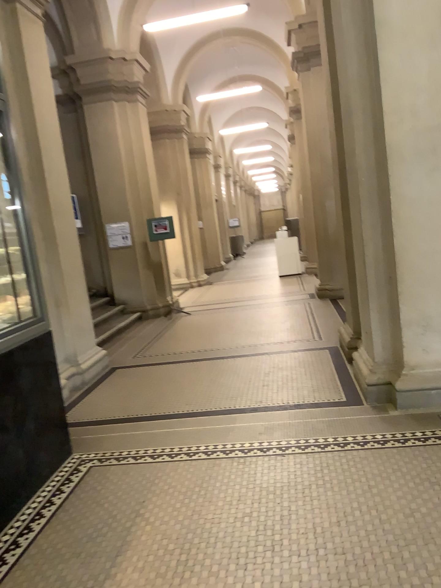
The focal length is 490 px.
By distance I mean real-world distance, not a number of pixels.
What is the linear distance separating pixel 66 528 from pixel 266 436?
1413 mm

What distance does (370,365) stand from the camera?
382 centimetres

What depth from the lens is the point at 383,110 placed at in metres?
3.42

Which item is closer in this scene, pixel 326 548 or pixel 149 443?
pixel 326 548

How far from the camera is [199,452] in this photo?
3.29m

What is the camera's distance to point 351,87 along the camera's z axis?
3.56m

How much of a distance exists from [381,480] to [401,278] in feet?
4.79

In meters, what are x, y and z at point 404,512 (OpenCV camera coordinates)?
(0.88, 1.06, 2.36)

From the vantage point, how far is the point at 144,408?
13.9 ft

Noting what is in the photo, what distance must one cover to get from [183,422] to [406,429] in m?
1.64

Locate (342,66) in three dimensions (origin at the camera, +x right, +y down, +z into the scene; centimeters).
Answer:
(90, -168, 363)

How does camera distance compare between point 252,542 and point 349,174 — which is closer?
point 252,542

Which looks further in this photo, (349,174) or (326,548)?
(349,174)

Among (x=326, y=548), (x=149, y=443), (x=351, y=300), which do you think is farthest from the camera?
(x=351, y=300)

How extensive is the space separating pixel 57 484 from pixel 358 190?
2910 millimetres

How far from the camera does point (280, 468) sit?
2936 mm

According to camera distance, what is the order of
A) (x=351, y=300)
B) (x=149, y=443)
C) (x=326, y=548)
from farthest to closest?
(x=351, y=300) > (x=149, y=443) > (x=326, y=548)

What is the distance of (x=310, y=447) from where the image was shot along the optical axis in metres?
3.14

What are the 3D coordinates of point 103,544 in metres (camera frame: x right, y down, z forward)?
(-0.59, 1.25, 2.43)

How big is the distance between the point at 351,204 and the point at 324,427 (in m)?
1.69

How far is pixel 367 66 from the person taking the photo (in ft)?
11.2

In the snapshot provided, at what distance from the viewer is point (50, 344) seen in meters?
3.47

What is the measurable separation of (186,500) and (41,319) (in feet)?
5.26
